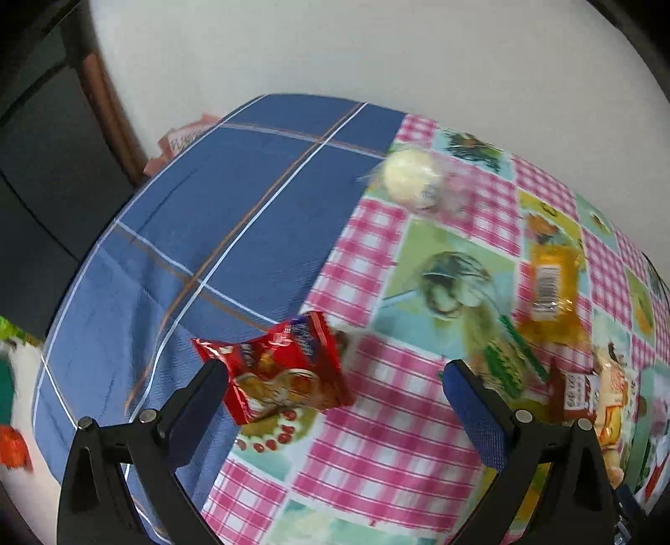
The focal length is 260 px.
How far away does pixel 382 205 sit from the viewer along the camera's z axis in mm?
231

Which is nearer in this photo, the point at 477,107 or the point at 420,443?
the point at 420,443

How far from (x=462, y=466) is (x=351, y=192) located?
255mm

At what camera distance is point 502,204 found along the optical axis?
0.23 metres

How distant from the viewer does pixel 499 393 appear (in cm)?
13.3

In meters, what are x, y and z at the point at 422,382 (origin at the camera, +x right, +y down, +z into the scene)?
(0.061, 0.064, 0.160)

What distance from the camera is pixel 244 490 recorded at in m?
0.13

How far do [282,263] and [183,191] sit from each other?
17.2 centimetres

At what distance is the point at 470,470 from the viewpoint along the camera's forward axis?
0.13 metres

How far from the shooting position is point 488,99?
0.24m

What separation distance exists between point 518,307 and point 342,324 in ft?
0.51

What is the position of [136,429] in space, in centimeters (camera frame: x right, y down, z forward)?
(-6.0, 4.3, 5.2)

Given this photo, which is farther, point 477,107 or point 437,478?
point 477,107

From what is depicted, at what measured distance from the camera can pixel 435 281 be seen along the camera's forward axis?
0.20m

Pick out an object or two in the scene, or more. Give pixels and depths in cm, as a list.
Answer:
- red snack packet [280, 369]: 12.5 cm

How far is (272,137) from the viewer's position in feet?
0.97

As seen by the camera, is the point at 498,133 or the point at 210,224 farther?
the point at 498,133

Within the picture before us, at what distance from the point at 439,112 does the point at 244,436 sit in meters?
0.45
